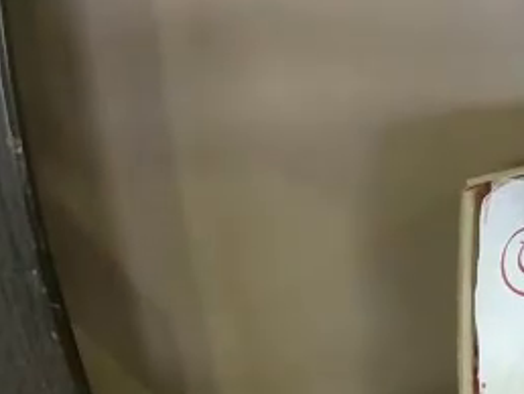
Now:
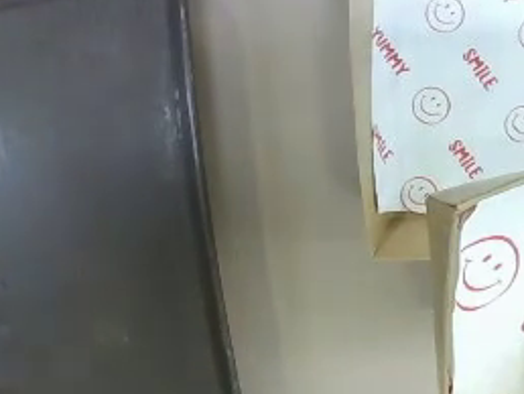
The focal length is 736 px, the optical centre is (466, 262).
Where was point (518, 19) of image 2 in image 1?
out of view
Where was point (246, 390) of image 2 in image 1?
[105, 266]
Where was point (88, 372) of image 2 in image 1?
out of view
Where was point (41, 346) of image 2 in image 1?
out of view
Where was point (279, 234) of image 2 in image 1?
out of view
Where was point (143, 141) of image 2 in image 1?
out of view
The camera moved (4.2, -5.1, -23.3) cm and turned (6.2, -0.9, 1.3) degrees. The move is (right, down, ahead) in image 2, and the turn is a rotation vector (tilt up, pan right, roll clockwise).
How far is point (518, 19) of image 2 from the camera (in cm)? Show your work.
Match in image 1: out of view, so can't triangulate
Depth ~ 33.4 cm
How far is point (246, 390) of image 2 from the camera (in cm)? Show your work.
Match in image 1: (105, 266)
Lens distortion: too large to triangulate
Depth ~ 38.4 cm
